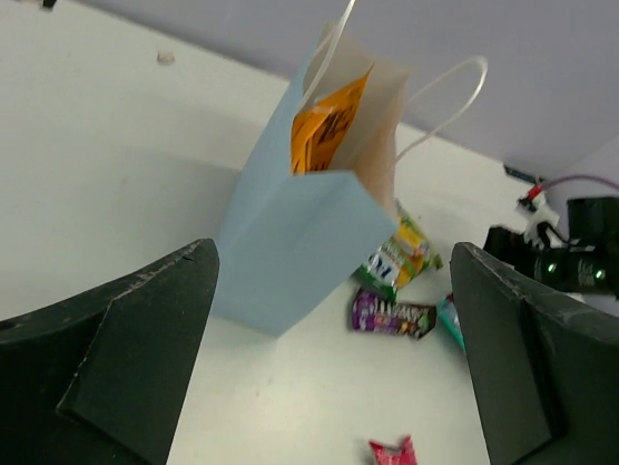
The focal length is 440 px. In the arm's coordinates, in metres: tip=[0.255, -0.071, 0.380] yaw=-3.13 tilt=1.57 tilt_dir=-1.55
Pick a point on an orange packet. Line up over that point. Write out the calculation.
Orange packet: pixel (320, 122)
Where the gripper would land: (140, 439)
Offset right in the picture ≈ 0.037 m
Offset up in the picture ≈ 0.193 m
Picture right, in the arm's axes = (cos(yaw), sin(yaw)) = (cos(-3.13), sin(-3.13)) = (-1.000, -0.012)
Picture up, in the arm's axes = (-sin(yaw), cos(yaw)) = (0.012, -1.000)
Move = offset right * picture right + offset up * picture up = 0.037 * (-1.000, -0.012) + 0.193 * (0.012, -1.000) = (-0.035, -0.193) m
Target = tip + move = (0.255, -0.071) + (-0.035, -0.193) = (0.220, -0.264) m
Distance to move = sqrt((-0.035)^2 + (-0.193)^2) = 0.196 m
Lined up to begin with (within 0.02 m)? 0.196 >= 0.02, so no
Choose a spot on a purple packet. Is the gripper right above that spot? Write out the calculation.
Purple packet: pixel (376, 315)
Where the gripper would land: (140, 439)
Offset right in the picture ≈ 0.244 m
Offset up in the picture ≈ 0.170 m
Picture right, in the arm's axes = (cos(yaw), sin(yaw)) = (cos(-3.13), sin(-3.13)) = (-1.000, -0.012)
Picture up, in the arm's axes = (-sin(yaw), cos(yaw)) = (0.012, -1.000)
Move = offset right * picture right + offset up * picture up = 0.244 * (-1.000, -0.012) + 0.170 * (0.012, -1.000) = (-0.242, -0.173) m
Target = tip + move = (0.255, -0.071) + (-0.242, -0.173) = (0.013, -0.244) m
Distance to move = sqrt((-0.242)^2 + (-0.173)^2) = 0.297 m
Lined up (within 0.02 m)? 0.297 >= 0.02, so no
